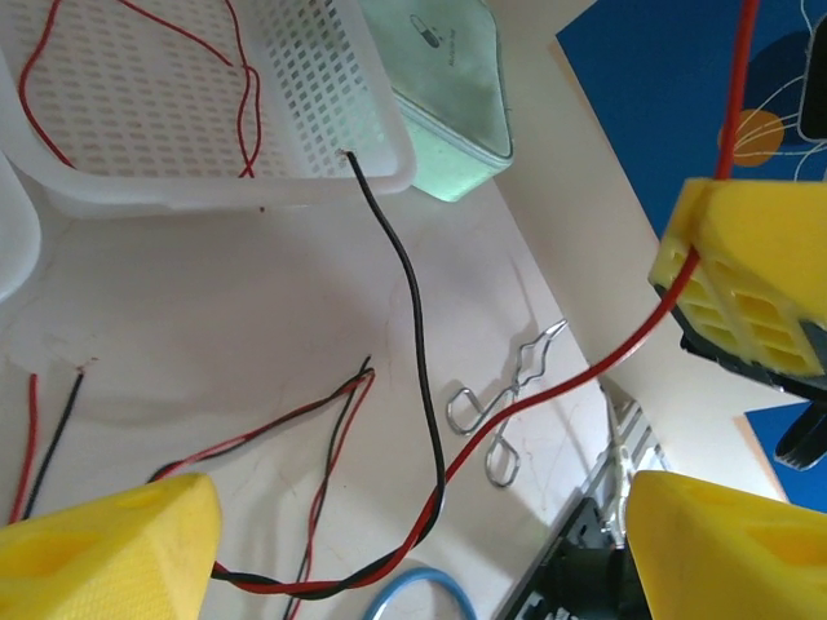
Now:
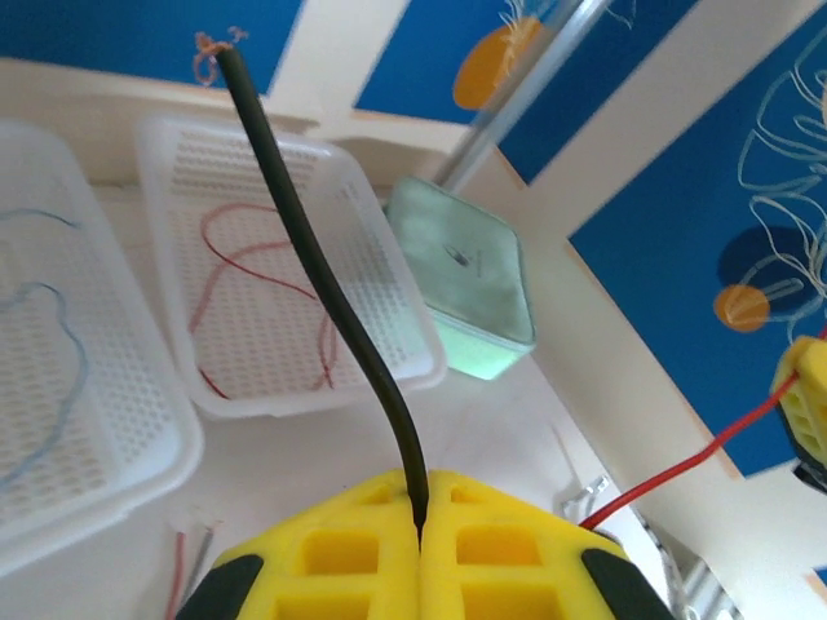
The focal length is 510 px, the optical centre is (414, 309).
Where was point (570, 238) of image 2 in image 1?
[558, 34]
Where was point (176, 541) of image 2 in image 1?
[28, 386]
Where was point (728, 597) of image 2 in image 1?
[653, 436]
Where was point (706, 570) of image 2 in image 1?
[638, 411]
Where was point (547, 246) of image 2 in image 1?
[528, 44]
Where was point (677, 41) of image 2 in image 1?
out of view
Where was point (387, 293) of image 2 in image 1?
[334, 64]
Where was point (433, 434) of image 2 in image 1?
[384, 261]
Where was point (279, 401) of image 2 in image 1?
[177, 185]
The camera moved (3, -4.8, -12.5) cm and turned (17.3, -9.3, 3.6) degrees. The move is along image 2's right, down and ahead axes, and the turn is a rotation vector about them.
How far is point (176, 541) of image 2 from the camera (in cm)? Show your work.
Same point in image 1: (28, 386)
Lens distortion: small
Corrected for the turn = (28, 386) rotated by (-17.3, 9.3, -3.6) degrees = (125, 561)
Parallax in x = 125 - 176 = -51 px
Pixels from centre = 125 - 414 = -289 px
Depth = (focal length · move right - pixels from centre · move ahead) / parallax = (510 · 3 - (-289) · (-12.5)) / (-51) = (1530 - 3612.5) / (-51) = -2082.5 / (-51) = 40.8 cm
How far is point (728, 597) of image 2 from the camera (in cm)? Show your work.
Same point in image 1: (653, 436)
Lens distortion: small
Corrected for the turn = (653, 436) rotated by (-17.3, 9.3, -3.6) degrees = (823, 621)
Parallax in x = 823 - 728 = 95 px
Pixels from centre = 823 - 414 = 409 px
Depth = (focal length · move right - pixels from centre · move ahead) / parallax = (510 · 3 - 409 · (-12.5)) / 95 = (1530 - (-5112.5)) / 95 = 6642.5 / 95 = 69.9 cm
